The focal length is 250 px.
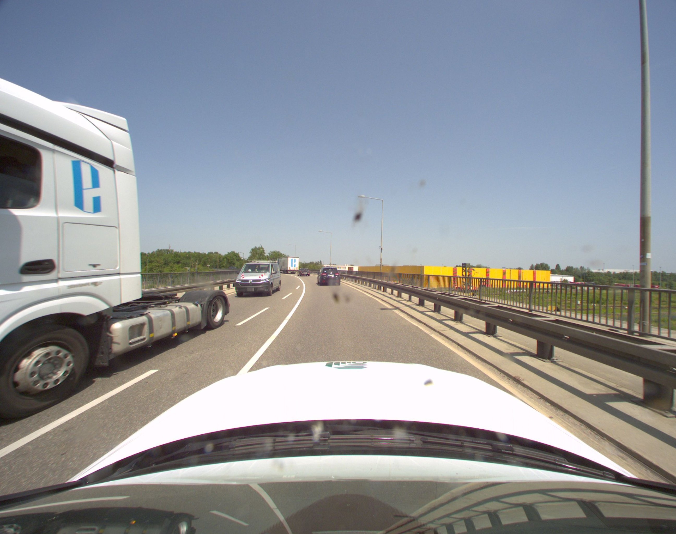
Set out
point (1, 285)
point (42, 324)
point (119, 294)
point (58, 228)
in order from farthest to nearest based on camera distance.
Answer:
point (119, 294) → point (58, 228) → point (42, 324) → point (1, 285)

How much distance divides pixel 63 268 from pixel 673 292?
9127 millimetres

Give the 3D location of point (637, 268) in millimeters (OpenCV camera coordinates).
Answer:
(6053, 64, 5187)

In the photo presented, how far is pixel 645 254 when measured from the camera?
5.13 metres

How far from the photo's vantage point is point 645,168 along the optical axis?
5184mm

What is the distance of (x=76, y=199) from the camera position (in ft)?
9.61

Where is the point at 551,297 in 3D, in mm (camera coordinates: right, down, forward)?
(5670, 850, 6883)

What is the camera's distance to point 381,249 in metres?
26.1

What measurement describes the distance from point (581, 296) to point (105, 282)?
9.37 metres

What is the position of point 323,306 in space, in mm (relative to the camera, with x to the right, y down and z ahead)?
(-760, 1555, 9772)

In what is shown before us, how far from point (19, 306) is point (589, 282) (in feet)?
31.3

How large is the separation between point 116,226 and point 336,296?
1034cm

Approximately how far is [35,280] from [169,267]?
1.97 m

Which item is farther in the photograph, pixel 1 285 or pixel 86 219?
pixel 86 219

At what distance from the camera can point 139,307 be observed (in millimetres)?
4058

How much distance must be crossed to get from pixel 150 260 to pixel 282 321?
11.4 feet

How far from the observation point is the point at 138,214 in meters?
4.05

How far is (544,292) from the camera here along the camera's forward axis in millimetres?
7066

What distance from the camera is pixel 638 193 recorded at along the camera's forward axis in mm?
5221

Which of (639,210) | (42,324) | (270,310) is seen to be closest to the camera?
(42,324)

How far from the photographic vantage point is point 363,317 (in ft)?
24.1

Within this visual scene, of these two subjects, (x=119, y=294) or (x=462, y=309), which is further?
(x=462, y=309)

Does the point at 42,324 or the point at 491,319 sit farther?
the point at 491,319
